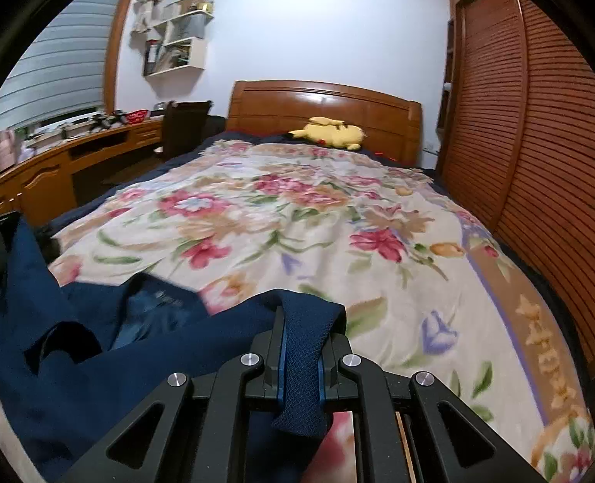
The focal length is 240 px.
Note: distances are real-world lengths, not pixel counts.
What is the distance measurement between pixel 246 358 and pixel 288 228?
426 mm

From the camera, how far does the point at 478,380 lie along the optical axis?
0.191m

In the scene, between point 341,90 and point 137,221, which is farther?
point 341,90

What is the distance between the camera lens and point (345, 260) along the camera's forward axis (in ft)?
1.343

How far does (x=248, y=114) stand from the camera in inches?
60.18

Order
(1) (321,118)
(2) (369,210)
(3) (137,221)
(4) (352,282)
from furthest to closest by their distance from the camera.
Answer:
(1) (321,118)
(2) (369,210)
(3) (137,221)
(4) (352,282)

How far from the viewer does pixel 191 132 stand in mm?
1227

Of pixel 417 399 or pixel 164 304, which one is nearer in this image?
pixel 417 399

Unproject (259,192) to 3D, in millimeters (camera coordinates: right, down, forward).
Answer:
(-111, -143, 692)

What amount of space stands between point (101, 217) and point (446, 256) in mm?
830

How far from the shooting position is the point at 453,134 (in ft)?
3.406

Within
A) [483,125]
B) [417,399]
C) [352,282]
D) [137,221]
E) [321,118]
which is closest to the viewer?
[417,399]

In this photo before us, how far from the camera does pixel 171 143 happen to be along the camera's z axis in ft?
3.565

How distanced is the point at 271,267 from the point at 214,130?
1501mm

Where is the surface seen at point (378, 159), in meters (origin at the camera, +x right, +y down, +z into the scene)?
(0.467, -0.480, 1.290)

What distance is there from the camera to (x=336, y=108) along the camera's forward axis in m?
1.412

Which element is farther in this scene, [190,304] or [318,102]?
[318,102]

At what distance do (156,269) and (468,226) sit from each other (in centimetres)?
67.6

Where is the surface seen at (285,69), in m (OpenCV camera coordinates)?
(-0.090, -1.243, 1.404)

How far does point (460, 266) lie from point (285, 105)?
4.964ft

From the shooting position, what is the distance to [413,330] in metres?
0.271

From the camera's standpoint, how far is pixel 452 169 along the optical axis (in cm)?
105.7

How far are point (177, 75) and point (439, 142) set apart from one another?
213.0 centimetres
